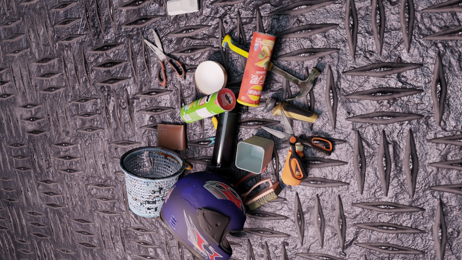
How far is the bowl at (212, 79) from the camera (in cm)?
110.3
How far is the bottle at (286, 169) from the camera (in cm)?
104.2
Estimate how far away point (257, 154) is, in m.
1.020
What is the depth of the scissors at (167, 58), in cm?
120.7
